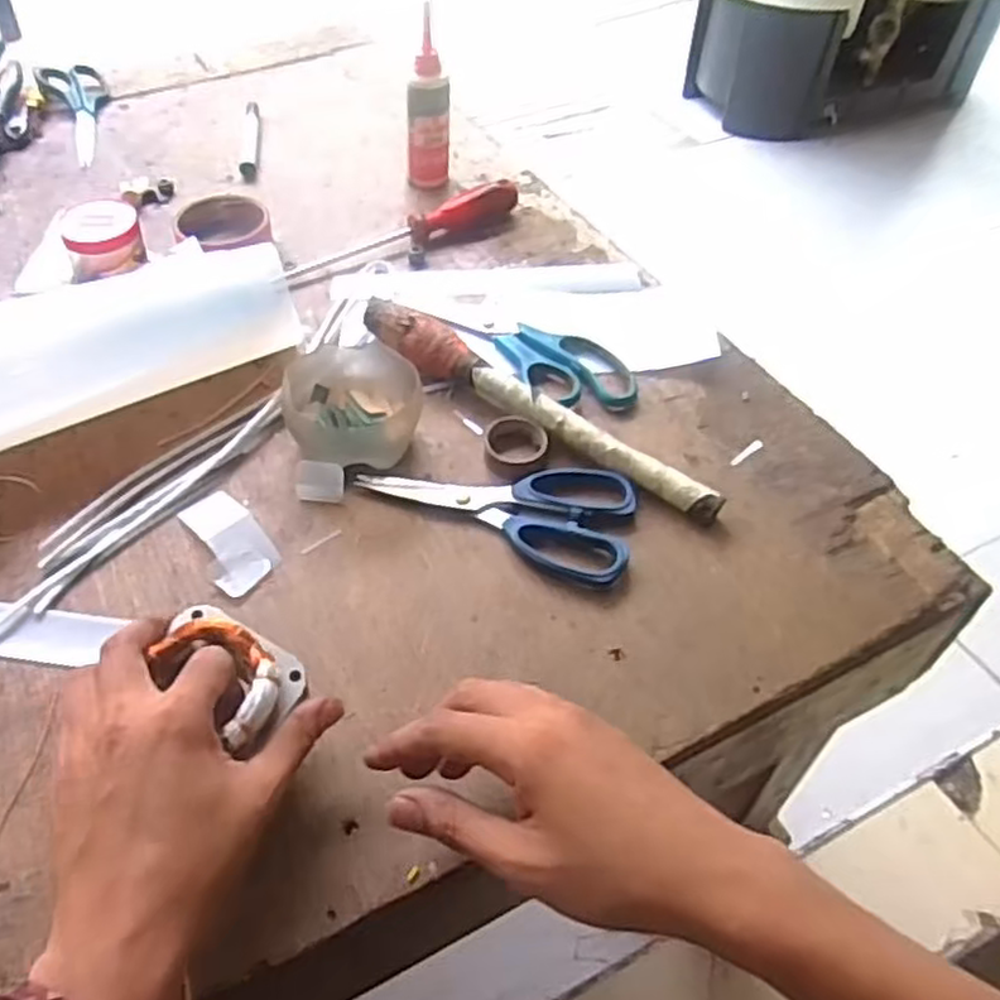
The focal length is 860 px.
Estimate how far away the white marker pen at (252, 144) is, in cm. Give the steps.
Edges: (254, 101), (249, 186)
True span parallel to the image plane ≈ 8.8 cm
Apparent span = sqrt((254 - 249)^2 + (186 - 101)^2) = 85 px
Distance from the camera = focal length * true span / apparent span = 860 * 8.8 / 85 = 89.0 cm
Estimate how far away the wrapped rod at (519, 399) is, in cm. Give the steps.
Edges: (366, 309), (711, 525)
True span parallel to the image plane ≈ 28.3 cm
Apparent span = sqrt((711 - 366)^2 + (525 - 309)^2) = 407 px
Distance from the camera = focal length * true span / apparent span = 860 * 28.3 / 407 = 59.8 cm
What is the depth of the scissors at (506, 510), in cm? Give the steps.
Edges: (355, 475), (625, 521)
True span parallel to the image plane ≈ 17.8 cm
Apparent span = sqrt((625 - 355)^2 + (521 - 475)^2) = 274 px
Distance from the camera = focal length * true span / apparent span = 860 * 17.8 / 274 = 55.9 cm
